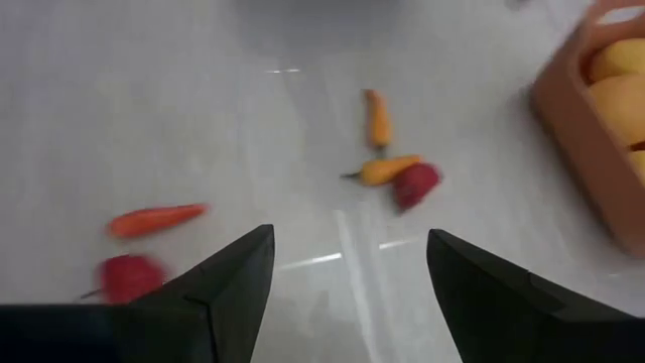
Gripper-to-berry alignment offset, please. Use cm. Answer in JSON. Positive means left and up.
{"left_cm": 12.1, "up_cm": -5.7}
Along the tool's pointing axis, how far past the tip is the berry? Use cm. Answer in JSON.
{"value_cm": 5.7}
L/R offset to the red chili from the tips? Use cm. Answer in JSON. Count left as positive.
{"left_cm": 11.6}
If the hand keeps moving straight where it points, how far until the fingertips are level with the red chili? Use cm. Answer in JSON.
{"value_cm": 8.8}
